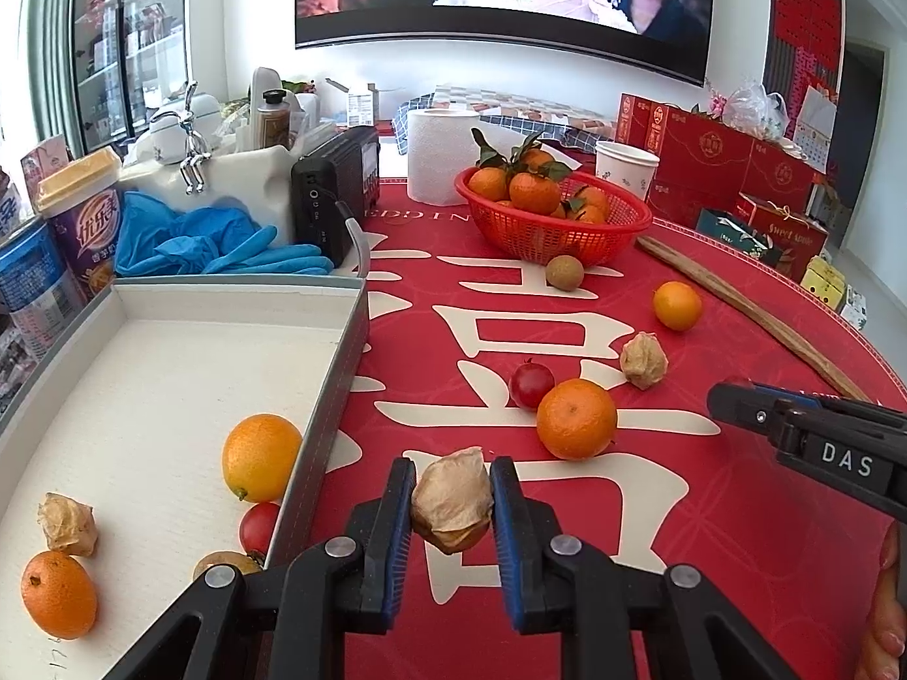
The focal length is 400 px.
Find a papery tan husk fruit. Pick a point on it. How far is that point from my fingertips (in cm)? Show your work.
Where the fingertips would meet: at (449, 474), depth ≈ 13.1 cm
Papery tan husk fruit: at (453, 498), depth ≈ 10.0 cm
Forward = object depth - fingertip depth = 10.0 - 13.1 = -3.1 cm
Right of the fingertips ≈ 0.1 cm
Down from the fingertips ≈ -0.2 cm
Distance = sqrt(forward^2 + right^2 + down^2) = sqrt((-3.1)^2 + 0.1^2 + (-0.2)^2) = 3.1 cm
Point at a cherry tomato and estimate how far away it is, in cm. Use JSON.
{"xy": [258, 526], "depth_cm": 12.2}
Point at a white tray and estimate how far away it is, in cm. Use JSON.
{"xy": [154, 380], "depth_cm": 19.4}
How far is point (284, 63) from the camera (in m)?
1.359
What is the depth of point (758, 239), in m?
1.014
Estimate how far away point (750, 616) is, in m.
0.111
